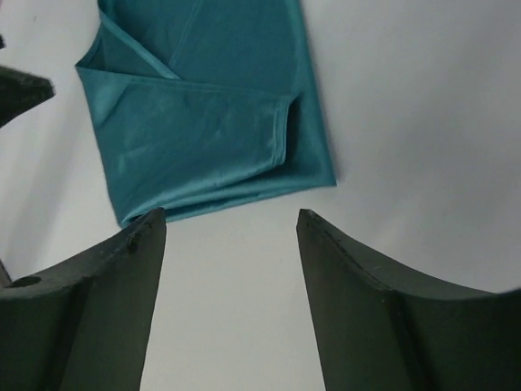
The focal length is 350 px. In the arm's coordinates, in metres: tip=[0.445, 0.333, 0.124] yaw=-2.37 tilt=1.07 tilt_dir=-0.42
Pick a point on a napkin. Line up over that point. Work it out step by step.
Napkin: at (202, 117)
Spot straight below the gripper: (325, 203)
Error right in the picture ≈ -0.096 m
Error up in the picture ≈ 0.069 m
Picture right, in the arm's axes = (cos(yaw), sin(yaw)) = (cos(-2.37), sin(-2.37)) = (-0.717, -0.697)
Picture up, in the arm's axes = (-sin(yaw), cos(yaw)) = (0.697, -0.717)
Move = error right × picture right + error up × picture up = -0.096 × (-0.717, -0.697) + 0.069 × (0.697, -0.717) = (0.117, 0.017) m
New position = tip + move = (0.445, 0.333) + (0.117, 0.017) = (0.562, 0.350) m
Distance to move = √(0.117² + 0.017²) = 0.118 m
Lined up to begin with (within 0.02 m)? 0.118 ≥ 0.02, so no
